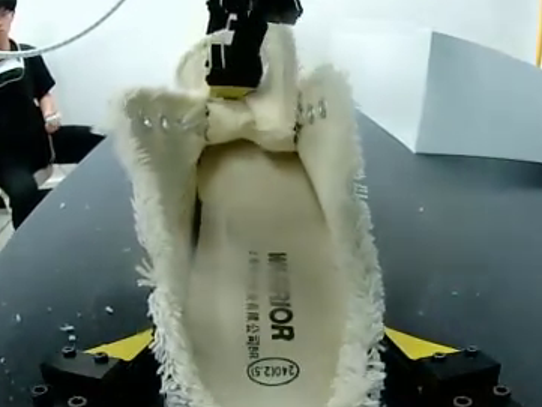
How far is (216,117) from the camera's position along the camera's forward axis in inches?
6.83

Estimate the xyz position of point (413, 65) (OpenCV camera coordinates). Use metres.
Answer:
(0.160, -0.159, 0.310)

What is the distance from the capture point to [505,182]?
0.282 meters

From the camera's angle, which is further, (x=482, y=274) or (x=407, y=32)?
(x=407, y=32)

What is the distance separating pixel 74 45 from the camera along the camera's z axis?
1.198m

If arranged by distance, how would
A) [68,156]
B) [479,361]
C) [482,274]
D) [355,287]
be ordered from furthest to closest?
[68,156], [482,274], [355,287], [479,361]

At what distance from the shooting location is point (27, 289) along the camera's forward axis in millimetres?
144

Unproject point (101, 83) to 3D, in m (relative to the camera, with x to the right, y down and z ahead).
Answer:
(-0.831, -0.603, 1.326)

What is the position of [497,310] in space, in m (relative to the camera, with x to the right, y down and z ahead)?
(0.128, 0.058, 0.137)

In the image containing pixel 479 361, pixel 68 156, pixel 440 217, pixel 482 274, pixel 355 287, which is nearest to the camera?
pixel 479 361

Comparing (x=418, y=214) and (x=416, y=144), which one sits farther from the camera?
(x=416, y=144)

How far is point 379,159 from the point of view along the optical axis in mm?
310

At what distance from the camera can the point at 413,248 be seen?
0.187 m

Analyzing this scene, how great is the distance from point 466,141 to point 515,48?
5.535ft

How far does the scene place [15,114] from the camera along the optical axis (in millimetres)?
897

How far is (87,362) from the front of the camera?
0.225ft

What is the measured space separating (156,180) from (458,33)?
1735mm

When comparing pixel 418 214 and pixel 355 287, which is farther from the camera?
pixel 418 214

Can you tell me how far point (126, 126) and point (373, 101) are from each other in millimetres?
400

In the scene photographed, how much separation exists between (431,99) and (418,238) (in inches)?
7.43

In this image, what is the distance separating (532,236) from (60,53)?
5.894ft

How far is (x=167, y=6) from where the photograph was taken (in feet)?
3.839

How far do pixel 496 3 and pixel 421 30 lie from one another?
5.281 ft
